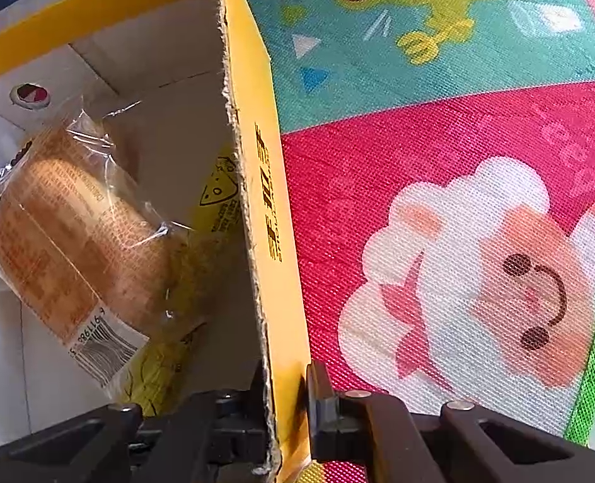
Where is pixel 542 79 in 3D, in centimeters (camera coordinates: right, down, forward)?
(12.2, -8.2, 19.7)

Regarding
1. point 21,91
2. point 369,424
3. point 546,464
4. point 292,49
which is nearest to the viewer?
point 546,464

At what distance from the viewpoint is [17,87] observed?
0.594ft

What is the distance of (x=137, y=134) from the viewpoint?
19.6 centimetres

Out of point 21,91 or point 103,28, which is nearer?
point 103,28

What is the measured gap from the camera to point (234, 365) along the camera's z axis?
17.0 centimetres

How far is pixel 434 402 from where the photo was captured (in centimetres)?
17.1

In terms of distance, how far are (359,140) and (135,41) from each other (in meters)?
0.108

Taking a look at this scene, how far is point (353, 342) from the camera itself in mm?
184

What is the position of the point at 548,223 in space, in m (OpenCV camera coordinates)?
(0.109, -0.009, 0.180)

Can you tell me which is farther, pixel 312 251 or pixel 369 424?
pixel 312 251

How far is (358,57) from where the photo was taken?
0.215m

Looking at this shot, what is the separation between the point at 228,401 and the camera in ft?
0.307

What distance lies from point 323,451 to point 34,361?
0.523 feet

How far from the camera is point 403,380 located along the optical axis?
17.6 centimetres

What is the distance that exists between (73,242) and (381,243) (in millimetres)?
120

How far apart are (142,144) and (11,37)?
7.9 cm
